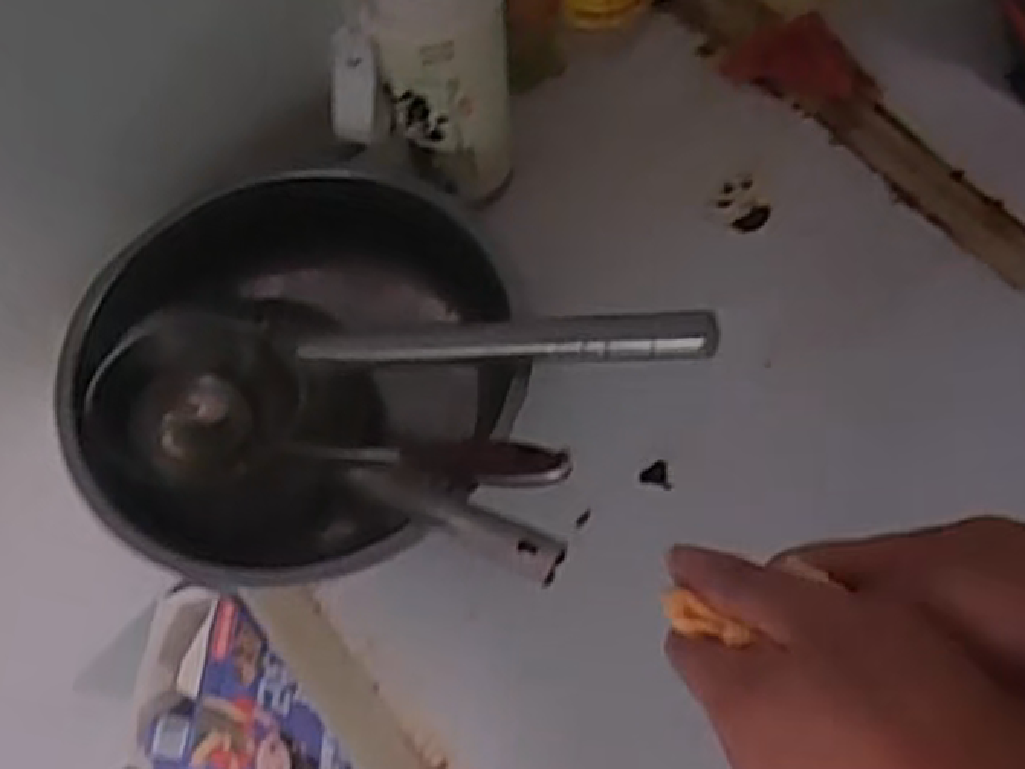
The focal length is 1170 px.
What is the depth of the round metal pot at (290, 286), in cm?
67.8
